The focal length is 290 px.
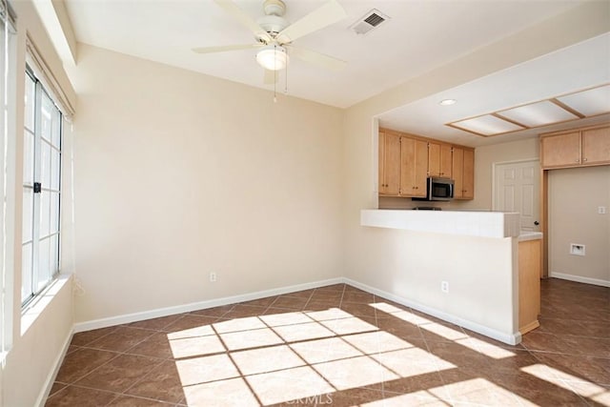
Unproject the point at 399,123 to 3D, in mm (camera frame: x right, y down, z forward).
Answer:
(1423, -1201, 4277)

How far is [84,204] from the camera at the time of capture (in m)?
2.77

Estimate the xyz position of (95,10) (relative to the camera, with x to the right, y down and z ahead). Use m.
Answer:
(-1.71, -1.57, 2.32)

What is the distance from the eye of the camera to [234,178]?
11.9 feet

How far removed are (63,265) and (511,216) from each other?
4.16 m

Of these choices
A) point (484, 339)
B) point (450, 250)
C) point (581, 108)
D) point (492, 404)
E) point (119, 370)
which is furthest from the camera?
point (581, 108)

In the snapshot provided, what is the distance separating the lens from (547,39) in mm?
2336

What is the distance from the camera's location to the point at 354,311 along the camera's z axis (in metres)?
3.35

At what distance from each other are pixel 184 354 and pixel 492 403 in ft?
7.39

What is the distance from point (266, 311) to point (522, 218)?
5.00 meters

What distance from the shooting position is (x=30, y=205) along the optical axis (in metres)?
2.01

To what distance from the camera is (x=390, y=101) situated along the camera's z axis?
12.3ft

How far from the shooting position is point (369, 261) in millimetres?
4129

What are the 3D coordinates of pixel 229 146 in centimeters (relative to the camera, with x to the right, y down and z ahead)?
(-95, -72, 357)

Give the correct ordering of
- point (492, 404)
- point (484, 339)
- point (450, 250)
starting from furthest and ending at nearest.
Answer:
point (450, 250) > point (484, 339) > point (492, 404)

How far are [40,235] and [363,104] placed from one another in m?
3.94

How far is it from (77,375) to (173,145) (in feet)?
7.31

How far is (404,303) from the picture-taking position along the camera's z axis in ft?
11.7

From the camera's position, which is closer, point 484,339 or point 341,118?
point 484,339

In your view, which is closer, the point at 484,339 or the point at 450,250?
the point at 484,339

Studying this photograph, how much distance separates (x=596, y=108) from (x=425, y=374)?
4.10 meters

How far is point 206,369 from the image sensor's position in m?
2.17

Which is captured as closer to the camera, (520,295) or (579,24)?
(579,24)
